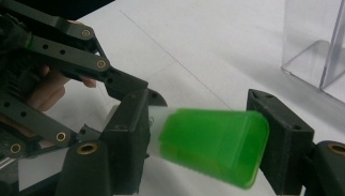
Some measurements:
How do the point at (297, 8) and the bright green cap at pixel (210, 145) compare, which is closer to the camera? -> The bright green cap at pixel (210, 145).
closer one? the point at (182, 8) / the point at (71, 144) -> The point at (71, 144).
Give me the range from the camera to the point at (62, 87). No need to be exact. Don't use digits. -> Twenty centimetres.
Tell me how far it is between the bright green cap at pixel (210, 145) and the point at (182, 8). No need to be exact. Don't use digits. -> Thirty-one centimetres.
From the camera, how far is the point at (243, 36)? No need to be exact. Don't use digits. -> Twenty-seven centimetres.
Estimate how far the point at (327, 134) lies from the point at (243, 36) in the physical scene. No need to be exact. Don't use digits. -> Fourteen centimetres.
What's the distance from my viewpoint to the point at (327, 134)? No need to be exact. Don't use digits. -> Seventeen centimetres.
